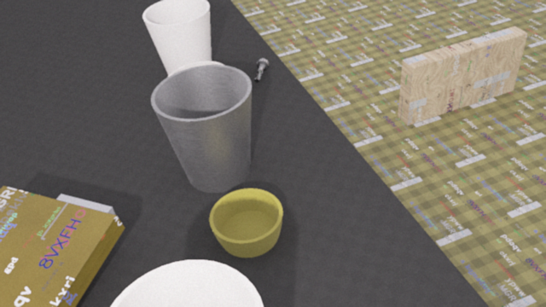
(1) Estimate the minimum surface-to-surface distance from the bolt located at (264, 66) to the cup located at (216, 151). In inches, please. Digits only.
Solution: 5
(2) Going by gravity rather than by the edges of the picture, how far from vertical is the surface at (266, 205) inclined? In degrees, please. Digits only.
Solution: 12
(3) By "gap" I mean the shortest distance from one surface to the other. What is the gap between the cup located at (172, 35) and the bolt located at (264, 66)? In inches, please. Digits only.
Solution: 2
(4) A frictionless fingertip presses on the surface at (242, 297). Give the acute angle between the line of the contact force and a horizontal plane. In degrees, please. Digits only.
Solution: 0
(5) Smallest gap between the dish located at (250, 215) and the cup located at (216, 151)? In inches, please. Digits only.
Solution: 1
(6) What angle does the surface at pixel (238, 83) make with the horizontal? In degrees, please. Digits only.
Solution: 82
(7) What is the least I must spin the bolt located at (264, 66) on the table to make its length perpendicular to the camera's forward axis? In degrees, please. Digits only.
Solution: 79
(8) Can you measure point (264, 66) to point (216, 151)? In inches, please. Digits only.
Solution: 8
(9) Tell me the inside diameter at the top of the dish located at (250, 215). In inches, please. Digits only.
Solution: 2
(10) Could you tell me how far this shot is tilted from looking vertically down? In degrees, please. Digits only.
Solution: 50
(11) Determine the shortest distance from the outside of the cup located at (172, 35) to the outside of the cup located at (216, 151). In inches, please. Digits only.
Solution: 5
